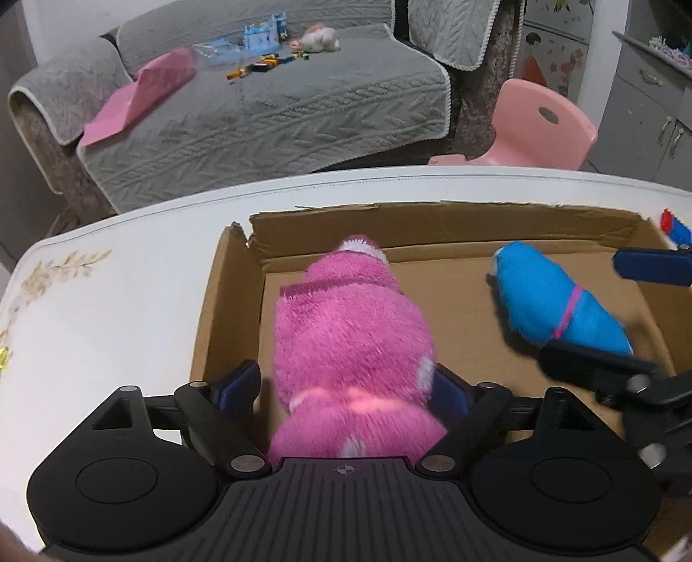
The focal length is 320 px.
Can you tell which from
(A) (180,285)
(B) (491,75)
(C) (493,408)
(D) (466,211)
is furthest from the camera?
(B) (491,75)

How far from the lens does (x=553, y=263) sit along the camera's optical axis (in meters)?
0.160

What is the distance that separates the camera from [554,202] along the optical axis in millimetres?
258

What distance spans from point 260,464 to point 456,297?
6.56 inches

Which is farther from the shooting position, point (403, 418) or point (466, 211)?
point (466, 211)

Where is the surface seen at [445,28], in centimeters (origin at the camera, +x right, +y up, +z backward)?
(28.0, 74.1, -64.1)

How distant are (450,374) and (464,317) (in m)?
0.088

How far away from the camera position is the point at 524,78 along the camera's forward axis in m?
0.864

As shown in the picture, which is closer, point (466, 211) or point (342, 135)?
point (466, 211)

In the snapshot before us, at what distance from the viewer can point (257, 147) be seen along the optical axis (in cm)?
82.3

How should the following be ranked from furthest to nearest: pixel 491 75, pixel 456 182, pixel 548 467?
pixel 491 75
pixel 456 182
pixel 548 467

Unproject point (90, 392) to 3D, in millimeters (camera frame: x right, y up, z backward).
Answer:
(-184, -71, -173)

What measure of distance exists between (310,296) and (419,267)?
11.8cm

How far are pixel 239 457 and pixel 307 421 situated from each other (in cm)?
3.5

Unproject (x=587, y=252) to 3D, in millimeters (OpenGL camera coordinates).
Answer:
(202, 35, -213)

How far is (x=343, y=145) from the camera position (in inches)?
33.85

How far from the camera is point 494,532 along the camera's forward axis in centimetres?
4.0

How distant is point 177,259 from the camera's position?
240 mm

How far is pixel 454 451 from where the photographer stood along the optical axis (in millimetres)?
64

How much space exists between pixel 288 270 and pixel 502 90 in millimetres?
691

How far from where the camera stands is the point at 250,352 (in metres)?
0.175

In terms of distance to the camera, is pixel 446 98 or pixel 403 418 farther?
pixel 446 98

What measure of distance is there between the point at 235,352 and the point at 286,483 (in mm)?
114
